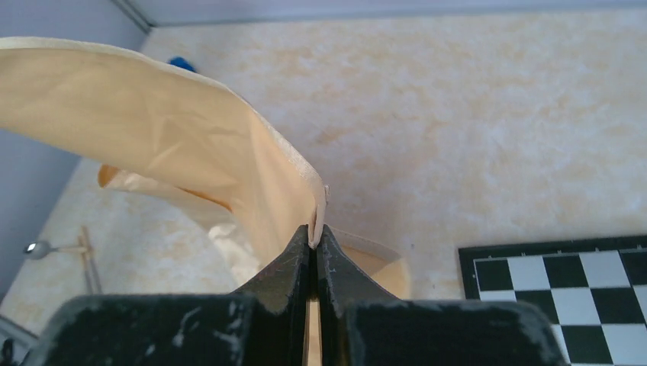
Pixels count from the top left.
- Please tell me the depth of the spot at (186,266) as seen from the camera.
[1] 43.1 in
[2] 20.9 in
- [2] 20.9 in
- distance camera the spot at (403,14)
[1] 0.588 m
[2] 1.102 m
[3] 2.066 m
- [1] 0.588 m
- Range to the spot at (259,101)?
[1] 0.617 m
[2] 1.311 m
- [1] 0.617 m
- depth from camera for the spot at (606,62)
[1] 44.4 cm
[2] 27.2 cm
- [1] 44.4 cm
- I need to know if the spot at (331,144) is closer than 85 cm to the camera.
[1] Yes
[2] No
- [1] Yes
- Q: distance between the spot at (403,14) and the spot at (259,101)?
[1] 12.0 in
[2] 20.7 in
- [1] 12.0 in
